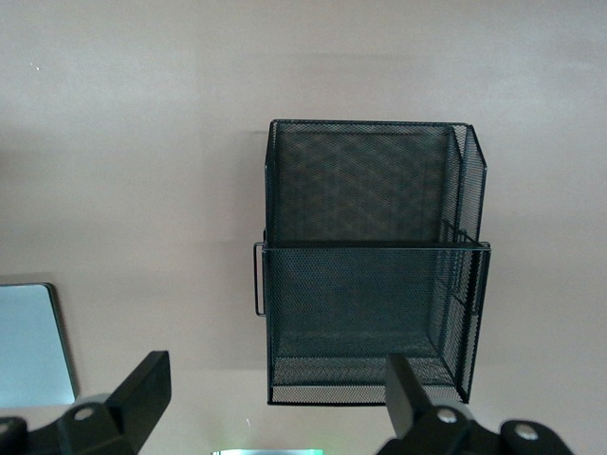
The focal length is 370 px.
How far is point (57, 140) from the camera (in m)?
0.507
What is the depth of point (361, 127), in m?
0.504
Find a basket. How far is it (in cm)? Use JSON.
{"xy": [374, 261], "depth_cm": 55.1}
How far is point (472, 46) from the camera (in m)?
0.483
